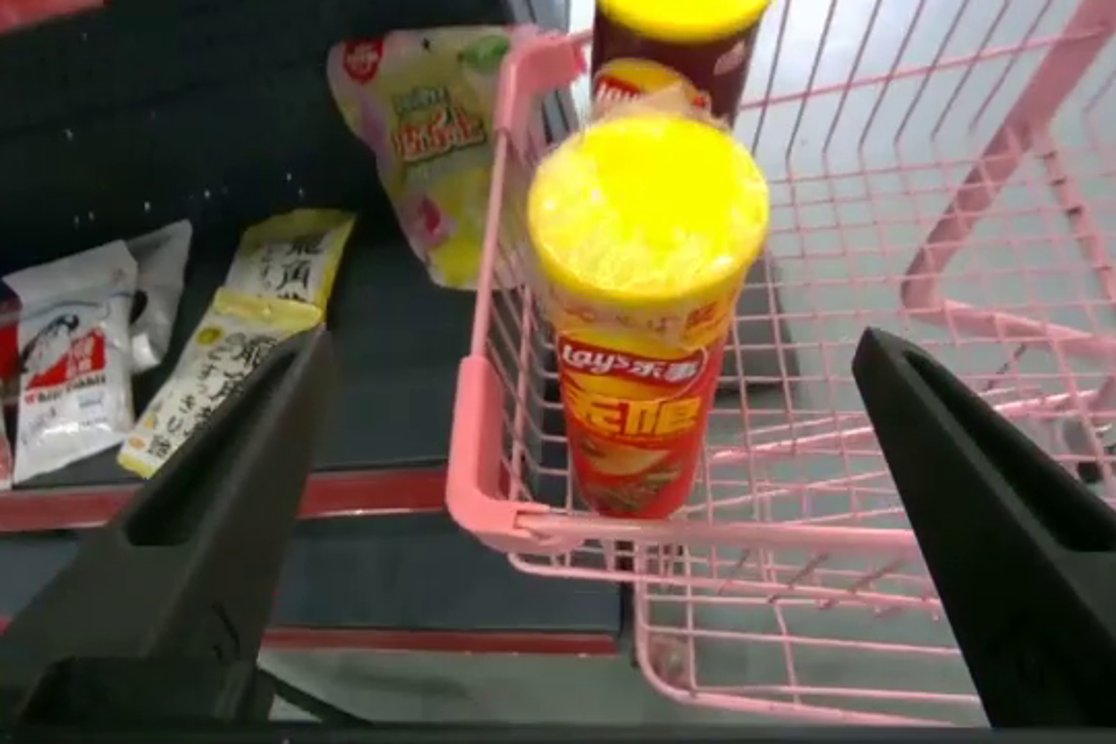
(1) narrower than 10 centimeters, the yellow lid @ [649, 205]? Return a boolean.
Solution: true
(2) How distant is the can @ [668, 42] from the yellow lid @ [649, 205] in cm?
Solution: 10.7 centimeters
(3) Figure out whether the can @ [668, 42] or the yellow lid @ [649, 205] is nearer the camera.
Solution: the yellow lid
